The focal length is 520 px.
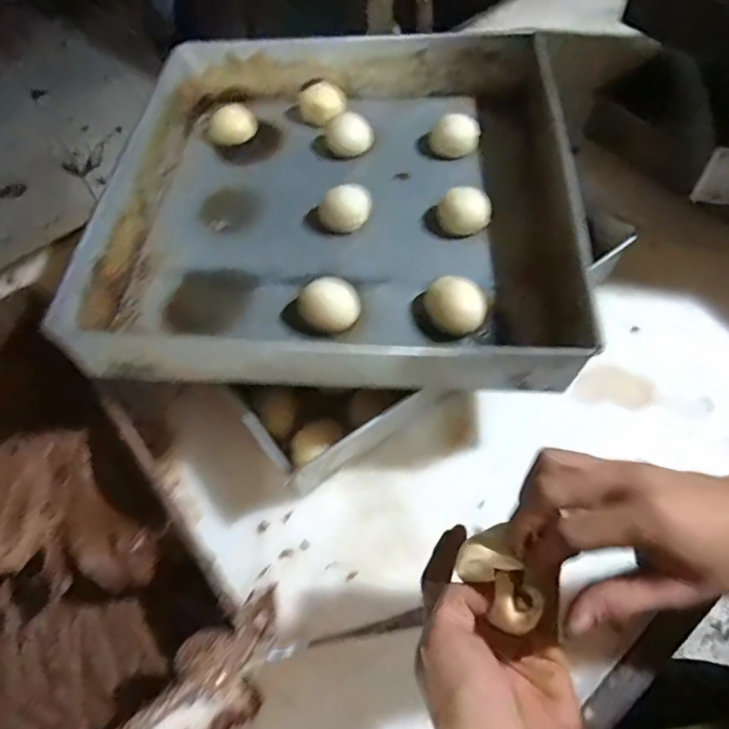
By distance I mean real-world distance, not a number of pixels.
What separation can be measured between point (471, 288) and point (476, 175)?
18.0 cm

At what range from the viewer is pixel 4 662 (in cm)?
40.9

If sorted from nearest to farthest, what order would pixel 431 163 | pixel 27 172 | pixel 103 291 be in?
1. pixel 103 291
2. pixel 431 163
3. pixel 27 172

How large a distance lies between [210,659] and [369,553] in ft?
0.489

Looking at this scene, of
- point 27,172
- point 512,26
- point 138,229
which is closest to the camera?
point 138,229

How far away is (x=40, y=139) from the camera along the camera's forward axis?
2.193 metres

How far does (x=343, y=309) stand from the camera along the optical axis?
0.452 meters

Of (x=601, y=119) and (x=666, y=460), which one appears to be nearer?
(x=666, y=460)

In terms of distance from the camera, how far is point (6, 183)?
2.022 m

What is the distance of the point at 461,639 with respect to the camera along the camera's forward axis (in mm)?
254

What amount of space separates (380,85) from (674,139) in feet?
1.114

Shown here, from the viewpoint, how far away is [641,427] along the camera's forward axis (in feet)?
1.589

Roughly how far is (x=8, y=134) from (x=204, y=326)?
2.330 m

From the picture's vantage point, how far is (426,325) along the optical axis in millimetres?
455

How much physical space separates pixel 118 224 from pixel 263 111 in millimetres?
252

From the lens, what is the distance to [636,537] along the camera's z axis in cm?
23.8

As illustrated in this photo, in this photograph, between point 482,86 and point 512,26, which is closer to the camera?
point 482,86

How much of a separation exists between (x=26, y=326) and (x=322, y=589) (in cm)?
40.5

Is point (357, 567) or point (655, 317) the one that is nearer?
point (357, 567)

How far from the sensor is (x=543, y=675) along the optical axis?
260 millimetres

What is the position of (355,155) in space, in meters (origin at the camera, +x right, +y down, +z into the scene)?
(-0.010, -0.234, 0.578)

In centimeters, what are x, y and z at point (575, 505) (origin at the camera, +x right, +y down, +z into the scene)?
(10.6, 7.1, 25.9)

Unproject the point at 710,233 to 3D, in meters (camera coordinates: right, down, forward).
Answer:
(0.384, -0.145, 0.574)
